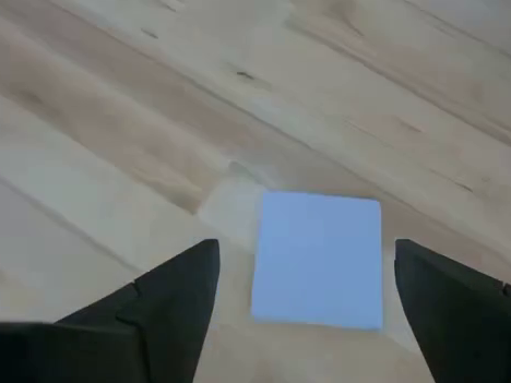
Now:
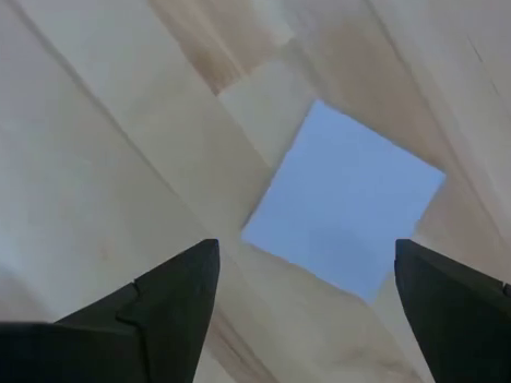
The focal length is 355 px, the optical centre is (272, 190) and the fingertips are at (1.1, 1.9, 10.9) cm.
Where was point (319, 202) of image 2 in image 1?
[300, 259]
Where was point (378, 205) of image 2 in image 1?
[345, 244]
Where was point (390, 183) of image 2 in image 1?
[345, 224]
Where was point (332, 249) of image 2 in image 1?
[328, 294]
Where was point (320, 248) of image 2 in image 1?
[318, 297]
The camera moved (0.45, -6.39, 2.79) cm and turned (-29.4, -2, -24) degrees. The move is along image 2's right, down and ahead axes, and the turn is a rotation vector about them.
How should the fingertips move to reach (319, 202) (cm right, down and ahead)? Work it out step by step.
In image 1: (300, 259)
Lens distortion: small
With the camera's turn undone = (300, 259) rotated by (29.4, 2, 24) degrees = (321, 86)
Shift in y = 86 - 202 = -116 px
Pixels from centre = 86 - 190 = -104 px
Depth = (focal length * move down - pixels from centre * move ahead) / shift = (355 * (-6.39) - (-104) * 2.79) / (-116) = (-2268.45 - (-290.16)) / (-116) = -1978.29 / (-116) = 17.1 cm
Right of the camera = (x - centre x) * depth / focal length = (319 - 272) * 17.1 / 355 = 2.3 cm
Down from the camera = (y - centre y) * depth / focal length = (202 - 190) * 17.1 / 355 = 0.6 cm
From the fingertips = (right, down, depth) - fingertips = (2.3, 0.6, 17.1) - (1.1, 1.9, 10.9) = (1.2, -1.3, 6.2) cm
Between the fingers? no
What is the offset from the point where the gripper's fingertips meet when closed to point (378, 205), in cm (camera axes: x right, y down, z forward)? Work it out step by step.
In image 1: (345, 244)
Lens distortion: small
With the camera's turn undone = (345, 244) rotated by (29.4, 2, 24) degrees = (370, 91)
Shift in y = 91 - 205 = -114 px
Pixels from centre = 91 - 190 = -99 px
Depth = (focal length * move down - pixels from centre * move ahead) / shift = (355 * (-6.39) - (-99) * 2.79) / (-114) = (-2268.45 - (-276.21)) / (-114) = -1992.24 / (-114) = 17.5 cm
Right of the camera = (x - centre x) * depth / focal length = (378 - 272) * 17.5 / 355 = 5.2 cm
Down from the camera = (y - centre y) * depth / focal length = (205 - 190) * 17.5 / 355 = 0.7 cm
From the fingertips = (right, down, depth) - fingertips = (5.2, 0.7, 17.5) - (1.1, 1.9, 10.9) = (4.1, -1.2, 6.6) cm
Between the fingers? no
